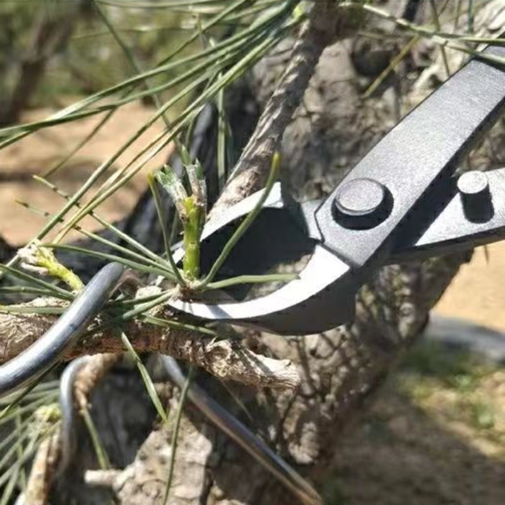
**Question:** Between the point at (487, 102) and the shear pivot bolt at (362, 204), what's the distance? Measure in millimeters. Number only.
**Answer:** 37

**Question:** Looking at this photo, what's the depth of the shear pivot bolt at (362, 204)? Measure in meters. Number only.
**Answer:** 0.315

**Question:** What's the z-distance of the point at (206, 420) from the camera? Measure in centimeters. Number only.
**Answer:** 40.5

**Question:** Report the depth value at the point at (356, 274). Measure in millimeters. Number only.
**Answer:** 308

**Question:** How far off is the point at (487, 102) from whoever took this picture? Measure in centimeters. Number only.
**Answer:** 32.8

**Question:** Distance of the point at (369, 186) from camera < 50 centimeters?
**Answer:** Yes

